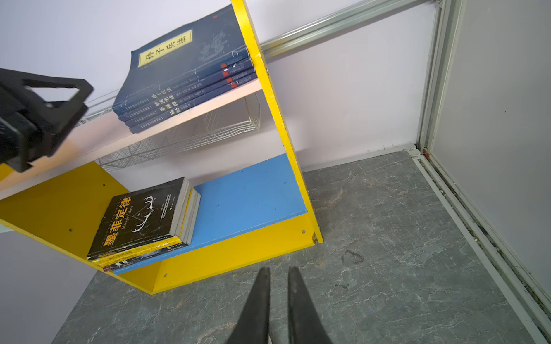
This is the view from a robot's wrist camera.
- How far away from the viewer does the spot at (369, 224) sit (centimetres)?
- 49.7 cm
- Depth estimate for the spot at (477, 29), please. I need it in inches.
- 14.1 in
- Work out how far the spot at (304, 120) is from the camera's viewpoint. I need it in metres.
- 0.612 m
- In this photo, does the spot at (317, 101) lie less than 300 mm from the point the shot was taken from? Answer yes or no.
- no
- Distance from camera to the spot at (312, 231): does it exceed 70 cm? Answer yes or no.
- no
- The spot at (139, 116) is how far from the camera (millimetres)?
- 253 mm
